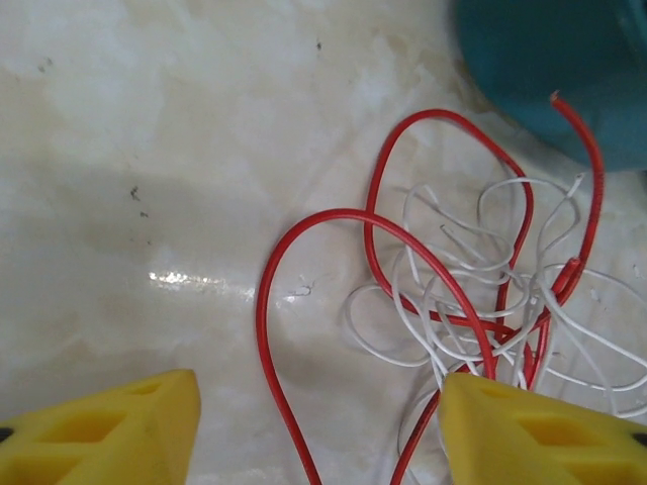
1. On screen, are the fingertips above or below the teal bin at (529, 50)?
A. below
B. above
A
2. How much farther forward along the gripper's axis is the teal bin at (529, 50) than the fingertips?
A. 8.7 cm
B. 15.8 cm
A
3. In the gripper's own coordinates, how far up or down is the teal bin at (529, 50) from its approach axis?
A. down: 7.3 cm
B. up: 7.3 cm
B
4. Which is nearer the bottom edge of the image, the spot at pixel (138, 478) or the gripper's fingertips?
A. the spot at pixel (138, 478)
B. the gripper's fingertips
A
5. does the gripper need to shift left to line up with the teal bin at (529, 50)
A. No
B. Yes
A
